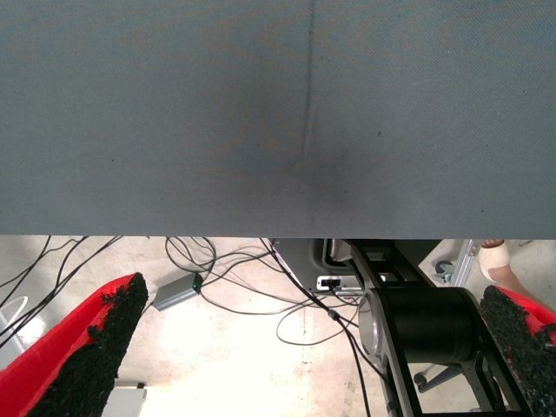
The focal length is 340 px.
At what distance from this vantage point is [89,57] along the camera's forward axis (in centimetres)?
18.8

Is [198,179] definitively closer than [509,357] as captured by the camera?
No

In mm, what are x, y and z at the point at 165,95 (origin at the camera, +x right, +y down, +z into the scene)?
(-70, -70, 200)

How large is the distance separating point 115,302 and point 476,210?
251 mm

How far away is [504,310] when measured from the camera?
0.086m

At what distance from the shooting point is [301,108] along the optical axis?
20.7cm

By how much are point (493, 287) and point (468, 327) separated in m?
0.512

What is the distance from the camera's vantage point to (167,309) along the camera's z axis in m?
1.640

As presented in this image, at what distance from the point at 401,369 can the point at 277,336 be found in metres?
1.403

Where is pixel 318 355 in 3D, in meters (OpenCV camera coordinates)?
(0.192, 0.801, 1.875)

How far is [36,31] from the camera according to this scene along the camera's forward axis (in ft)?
0.593

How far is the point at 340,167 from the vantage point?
0.229 metres

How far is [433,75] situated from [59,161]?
24.2 cm

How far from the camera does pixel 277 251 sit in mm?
1007

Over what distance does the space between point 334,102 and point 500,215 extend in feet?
0.515

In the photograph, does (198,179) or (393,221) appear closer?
(198,179)

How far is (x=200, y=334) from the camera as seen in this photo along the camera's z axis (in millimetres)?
1745

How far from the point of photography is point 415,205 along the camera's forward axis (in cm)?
24.6

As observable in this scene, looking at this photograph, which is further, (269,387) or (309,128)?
(269,387)

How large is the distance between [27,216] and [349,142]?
0.235 metres

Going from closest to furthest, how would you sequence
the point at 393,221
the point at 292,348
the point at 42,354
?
the point at 42,354
the point at 393,221
the point at 292,348

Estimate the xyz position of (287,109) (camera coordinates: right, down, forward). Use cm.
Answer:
(0.2, -6.3, 20.7)

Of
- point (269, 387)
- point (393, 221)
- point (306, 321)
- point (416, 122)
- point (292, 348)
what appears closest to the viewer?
point (416, 122)
